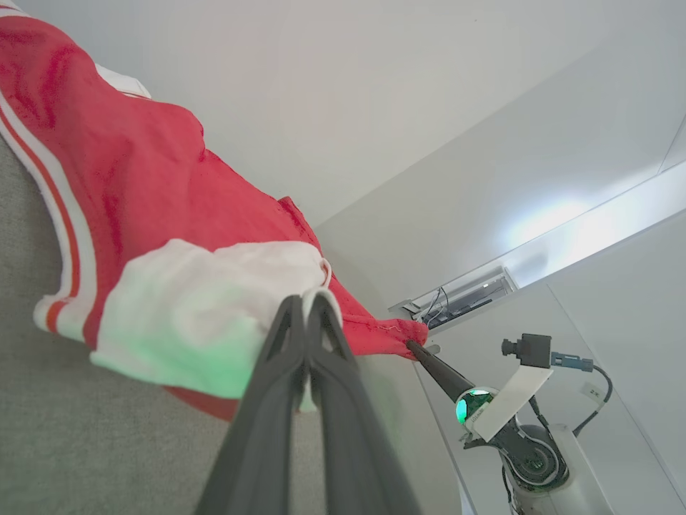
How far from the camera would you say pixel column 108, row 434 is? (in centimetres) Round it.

15 centimetres

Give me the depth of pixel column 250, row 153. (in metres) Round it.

0.60 metres

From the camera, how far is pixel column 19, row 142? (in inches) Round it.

7 inches

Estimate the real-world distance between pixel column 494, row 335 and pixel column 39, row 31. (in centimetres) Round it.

163 centimetres

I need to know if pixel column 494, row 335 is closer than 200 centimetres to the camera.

yes

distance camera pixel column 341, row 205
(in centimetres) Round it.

80 centimetres

